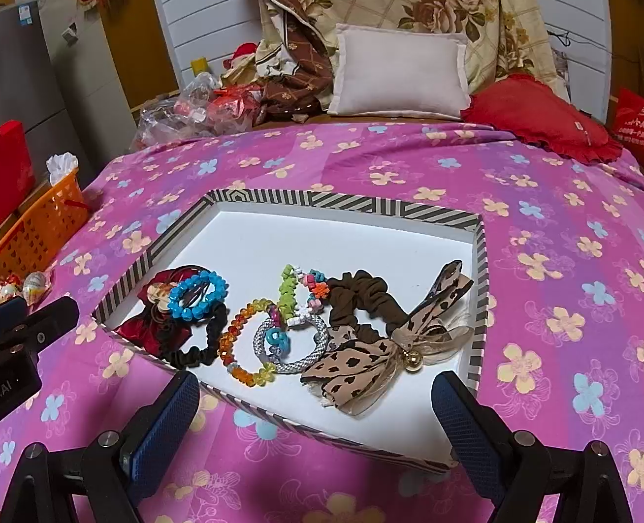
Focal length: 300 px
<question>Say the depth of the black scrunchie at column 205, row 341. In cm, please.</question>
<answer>24.1 centimeters, roughly.</answer>
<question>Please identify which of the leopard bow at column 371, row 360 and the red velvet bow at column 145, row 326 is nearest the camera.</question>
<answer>The leopard bow is the nearer one.</answer>
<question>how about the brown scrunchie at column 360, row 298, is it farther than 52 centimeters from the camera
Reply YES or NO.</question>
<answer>NO.</answer>
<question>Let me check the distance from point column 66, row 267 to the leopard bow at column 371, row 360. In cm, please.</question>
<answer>Somewhere around 49.3 centimeters.</answer>
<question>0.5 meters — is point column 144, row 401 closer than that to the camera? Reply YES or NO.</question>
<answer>YES.</answer>
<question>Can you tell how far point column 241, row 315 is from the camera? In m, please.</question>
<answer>Point column 241, row 315 sits about 0.251 meters away.</answer>
